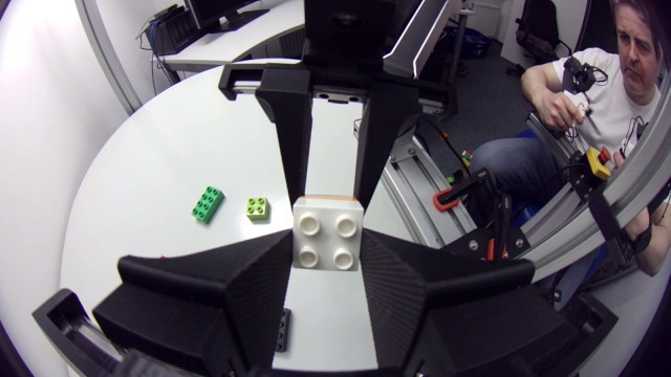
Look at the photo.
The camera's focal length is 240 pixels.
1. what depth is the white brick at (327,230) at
0.103 m
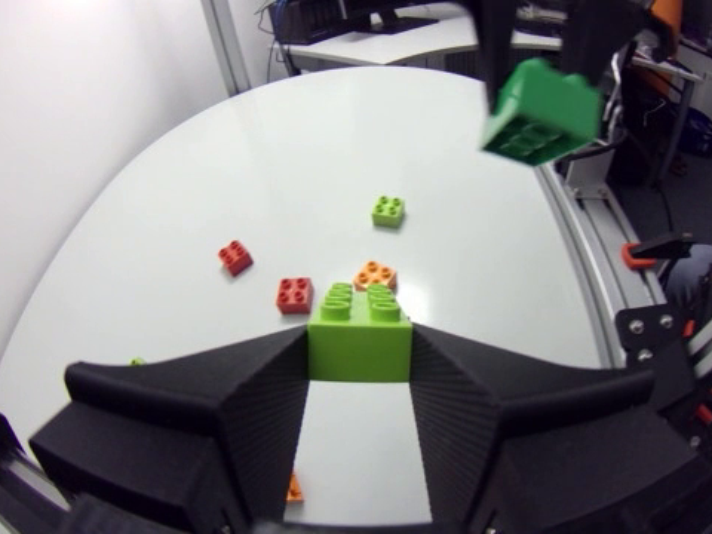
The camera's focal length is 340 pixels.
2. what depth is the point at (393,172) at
0.460 m
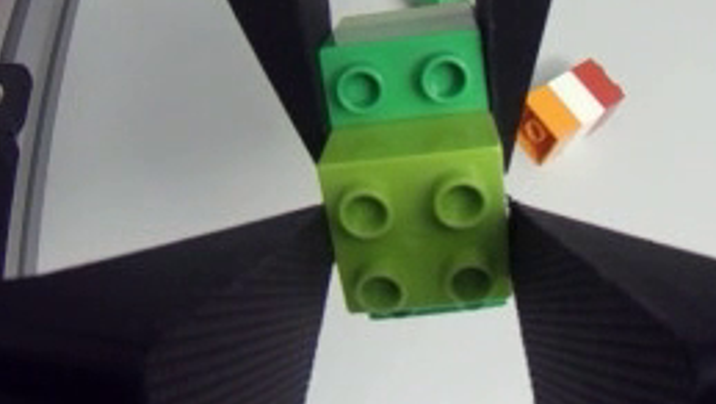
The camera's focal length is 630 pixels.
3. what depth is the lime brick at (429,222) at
0.106 m
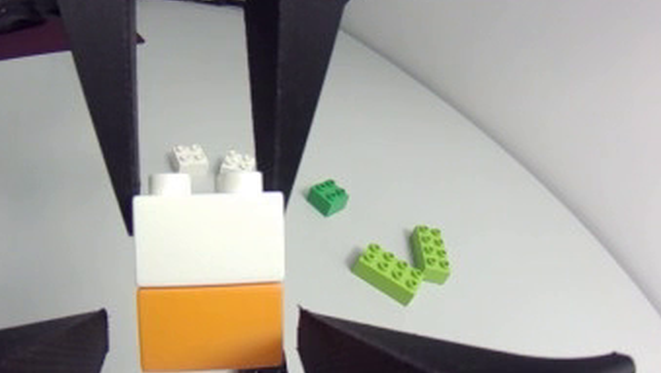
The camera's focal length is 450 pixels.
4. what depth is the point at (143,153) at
0.456 m
